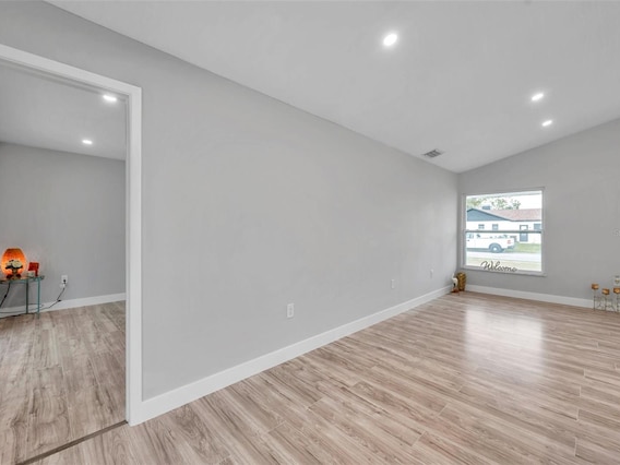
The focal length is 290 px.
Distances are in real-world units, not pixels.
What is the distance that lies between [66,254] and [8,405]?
9.89ft

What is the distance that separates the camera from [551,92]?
335cm

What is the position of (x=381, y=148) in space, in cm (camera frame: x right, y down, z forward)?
(95, -111, 391)

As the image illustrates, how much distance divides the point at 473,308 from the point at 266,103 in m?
4.25

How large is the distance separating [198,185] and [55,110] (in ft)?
7.10

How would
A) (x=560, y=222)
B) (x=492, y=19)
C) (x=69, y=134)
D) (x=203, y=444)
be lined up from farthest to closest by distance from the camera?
(x=560, y=222)
(x=69, y=134)
(x=492, y=19)
(x=203, y=444)

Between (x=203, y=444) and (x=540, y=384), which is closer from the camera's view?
(x=203, y=444)

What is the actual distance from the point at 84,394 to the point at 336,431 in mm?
1826

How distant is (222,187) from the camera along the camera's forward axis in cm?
222

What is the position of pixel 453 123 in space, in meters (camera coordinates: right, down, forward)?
(1.79, -1.36, 3.70)

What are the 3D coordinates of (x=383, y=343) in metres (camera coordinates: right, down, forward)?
(0.79, 1.19, 3.15)

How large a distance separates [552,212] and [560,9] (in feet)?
12.8

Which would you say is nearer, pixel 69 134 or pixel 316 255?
pixel 316 255

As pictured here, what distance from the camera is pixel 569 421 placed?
1878 millimetres

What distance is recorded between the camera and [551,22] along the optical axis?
2.30 metres

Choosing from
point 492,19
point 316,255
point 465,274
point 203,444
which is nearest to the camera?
point 203,444

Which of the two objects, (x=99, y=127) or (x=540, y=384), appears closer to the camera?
(x=540, y=384)

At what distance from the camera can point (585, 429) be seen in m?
1.81

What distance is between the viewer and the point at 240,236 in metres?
2.35

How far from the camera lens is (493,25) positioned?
7.27 feet

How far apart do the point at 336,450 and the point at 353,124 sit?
2962 mm

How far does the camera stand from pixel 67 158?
14.2 ft

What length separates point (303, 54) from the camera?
2.12 metres
